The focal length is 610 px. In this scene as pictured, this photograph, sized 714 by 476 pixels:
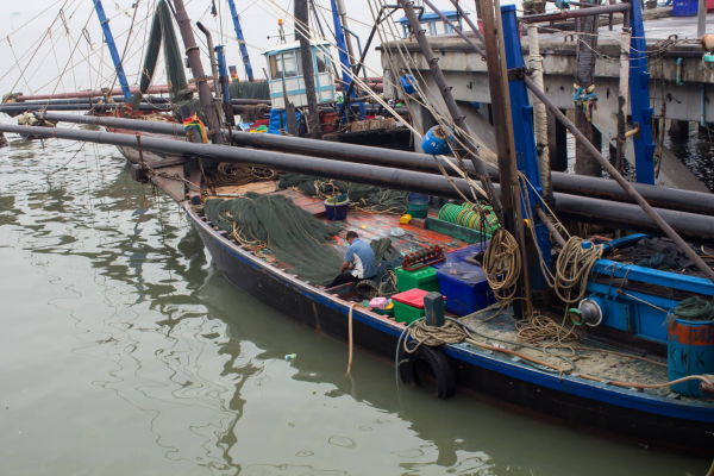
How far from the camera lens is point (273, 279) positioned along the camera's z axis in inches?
383

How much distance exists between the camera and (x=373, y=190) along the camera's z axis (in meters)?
12.8

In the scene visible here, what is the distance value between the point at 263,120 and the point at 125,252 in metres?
9.41

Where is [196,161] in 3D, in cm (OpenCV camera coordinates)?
(-374, -179, 1435)

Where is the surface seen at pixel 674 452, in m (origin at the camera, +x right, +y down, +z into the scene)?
(2.98, 2.02, 5.77)

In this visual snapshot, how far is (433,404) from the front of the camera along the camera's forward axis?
7379mm

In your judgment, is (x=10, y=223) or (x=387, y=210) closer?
(x=387, y=210)

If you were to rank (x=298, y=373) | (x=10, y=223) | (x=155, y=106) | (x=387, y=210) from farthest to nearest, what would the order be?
(x=155, y=106) > (x=10, y=223) > (x=387, y=210) > (x=298, y=373)

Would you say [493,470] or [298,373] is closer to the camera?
[493,470]

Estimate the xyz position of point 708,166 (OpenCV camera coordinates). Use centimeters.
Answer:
(1028, -210, 1795)

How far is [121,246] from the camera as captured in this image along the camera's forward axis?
1434 cm

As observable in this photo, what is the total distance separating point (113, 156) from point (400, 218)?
19.9m

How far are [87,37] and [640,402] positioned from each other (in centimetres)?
2385

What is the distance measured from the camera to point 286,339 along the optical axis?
9.53m

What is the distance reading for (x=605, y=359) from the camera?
630 centimetres

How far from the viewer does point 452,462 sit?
657 cm

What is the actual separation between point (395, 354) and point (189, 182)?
25.4ft

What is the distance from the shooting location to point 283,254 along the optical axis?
405 inches

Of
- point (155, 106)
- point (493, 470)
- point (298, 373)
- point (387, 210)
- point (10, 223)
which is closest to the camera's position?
point (493, 470)

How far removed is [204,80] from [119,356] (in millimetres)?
6939

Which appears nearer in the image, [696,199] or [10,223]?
[696,199]

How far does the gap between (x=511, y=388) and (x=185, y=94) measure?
616 inches

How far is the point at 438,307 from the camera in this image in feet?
23.1
